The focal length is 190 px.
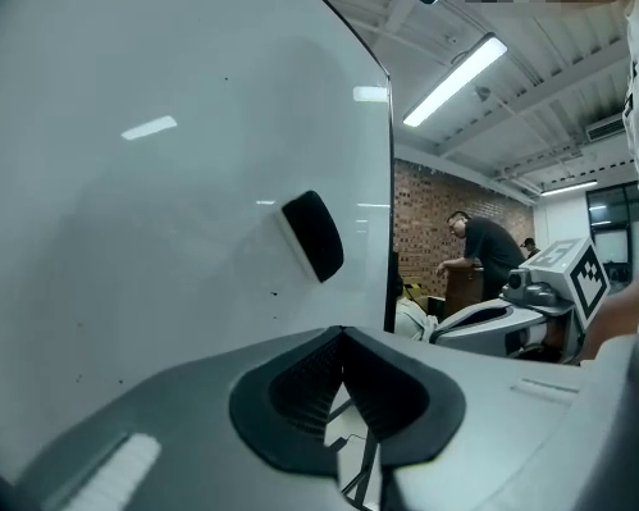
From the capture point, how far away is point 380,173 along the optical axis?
1.419ft

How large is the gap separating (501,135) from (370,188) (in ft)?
10.65

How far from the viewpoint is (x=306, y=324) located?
27.7 centimetres

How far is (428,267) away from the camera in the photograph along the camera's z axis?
2689 mm

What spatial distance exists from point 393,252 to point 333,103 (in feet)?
1.24

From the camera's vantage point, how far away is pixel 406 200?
8.260ft

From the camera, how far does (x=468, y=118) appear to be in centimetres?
174.0

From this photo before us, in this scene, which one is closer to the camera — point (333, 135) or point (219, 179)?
point (219, 179)

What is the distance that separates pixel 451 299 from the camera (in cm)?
171.6

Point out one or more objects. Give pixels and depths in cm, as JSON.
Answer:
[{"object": "eraser", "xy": [313, 235], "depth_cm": 26.8}]

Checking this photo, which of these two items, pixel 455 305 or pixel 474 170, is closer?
pixel 455 305

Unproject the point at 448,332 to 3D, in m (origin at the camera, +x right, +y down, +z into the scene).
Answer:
(0.115, 0.073, 0.149)

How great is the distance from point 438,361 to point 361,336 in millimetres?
42

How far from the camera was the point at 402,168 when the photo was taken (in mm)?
2469

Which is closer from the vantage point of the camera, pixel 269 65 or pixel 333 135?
pixel 269 65

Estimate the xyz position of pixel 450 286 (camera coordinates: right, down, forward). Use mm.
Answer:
(1356, 351, 1758)

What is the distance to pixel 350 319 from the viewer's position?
0.36 metres

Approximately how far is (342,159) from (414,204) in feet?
8.74
